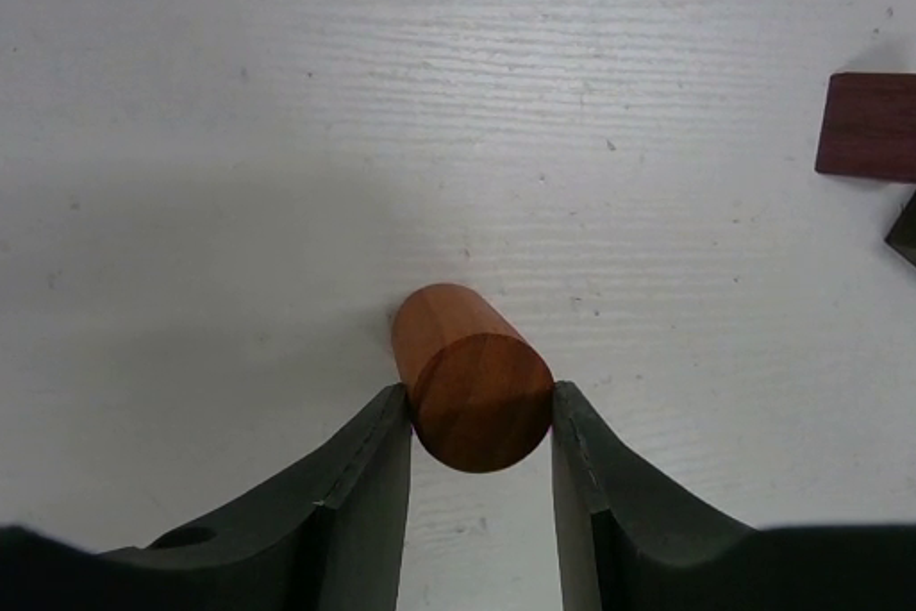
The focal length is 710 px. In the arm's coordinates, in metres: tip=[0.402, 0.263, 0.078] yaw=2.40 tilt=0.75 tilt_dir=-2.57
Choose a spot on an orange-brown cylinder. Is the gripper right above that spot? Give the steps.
Orange-brown cylinder: pixel (474, 376)
Going straight down, the gripper lands at: (482, 400)
Error right in the picture ≈ -0.003 m
Error up in the picture ≈ 0.008 m
Picture right, in the arm's axes = (cos(yaw), sin(yaw)) = (cos(2.40), sin(2.40)) = (-0.737, 0.675)
Picture up, in the arm's axes = (-sin(yaw), cos(yaw)) = (-0.675, -0.737)
Move = error right * picture right + error up * picture up = -0.003 * (-0.737, 0.675) + 0.008 * (-0.675, -0.737) = (-0.003, -0.008) m
Goal = tip + move = (0.402, 0.263) + (-0.003, -0.008) = (0.399, 0.255) m
Distance to move = sqrt((-0.003)^2 + (-0.008)^2) = 0.009 m
Lined up (within 0.02 m)? 0.009 < 0.02, so yes
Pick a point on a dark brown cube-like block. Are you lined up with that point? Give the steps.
Dark brown cube-like block: pixel (893, 125)
Going straight down, the gripper lands at: (482, 400)
Error right in the picture ≈ 0.126 m
Error up in the picture ≈ 0.061 m
Picture right, in the arm's axes = (cos(yaw), sin(yaw)) = (cos(2.40), sin(2.40)) = (-0.737, 0.675)
Picture up, in the arm's axes = (-sin(yaw), cos(yaw)) = (-0.675, -0.737)
Move = error right * picture right + error up * picture up = 0.126 * (-0.737, 0.675) + 0.061 * (-0.675, -0.737) = (-0.134, 0.040) m
Goal = tip + move = (0.402, 0.263) + (-0.134, 0.040) = (0.268, 0.303) m
Distance to move = sqrt((-0.134)^2 + 0.040^2) = 0.140 m
Lined up (within 0.02 m)? 0.140 >= 0.02, so no
